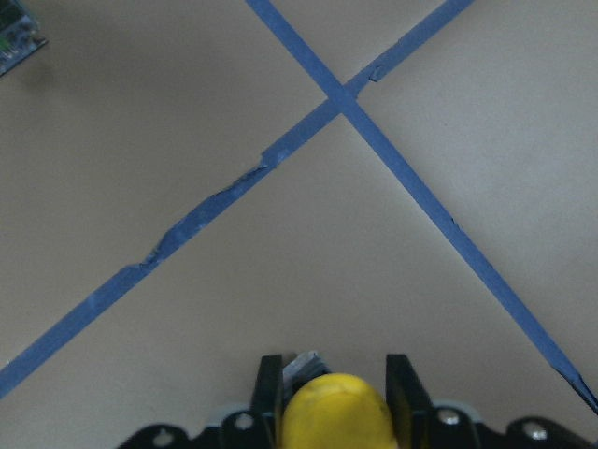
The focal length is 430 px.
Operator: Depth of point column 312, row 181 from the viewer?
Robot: 22.0 cm
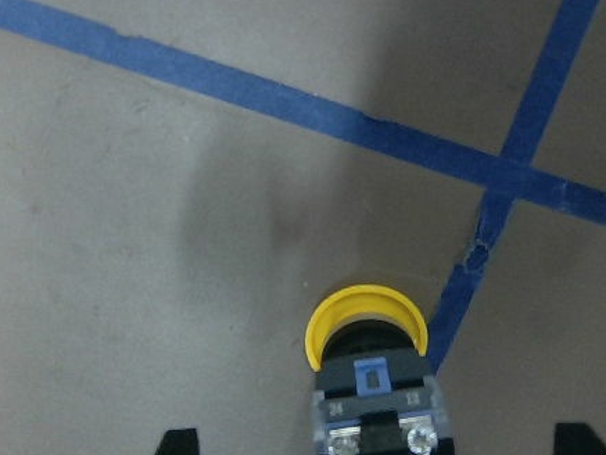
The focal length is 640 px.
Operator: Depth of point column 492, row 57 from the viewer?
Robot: 17.9 cm
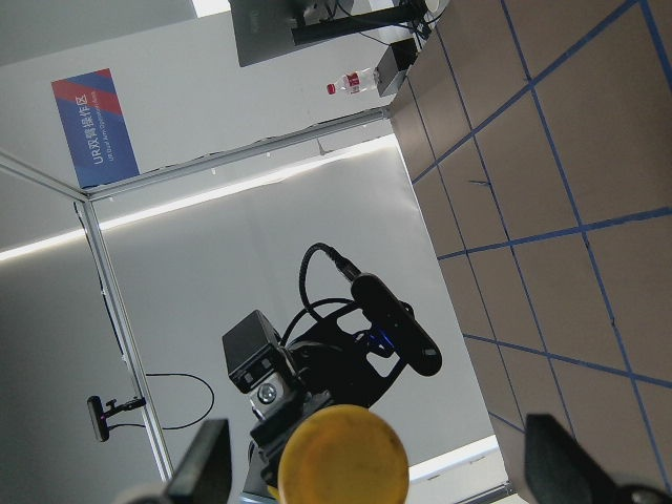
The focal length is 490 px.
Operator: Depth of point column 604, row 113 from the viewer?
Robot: 64.1 cm
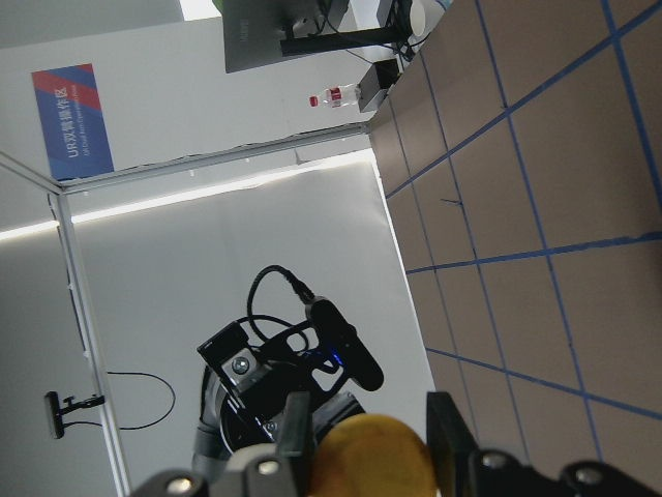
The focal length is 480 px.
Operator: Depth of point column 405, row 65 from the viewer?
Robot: 125.3 cm
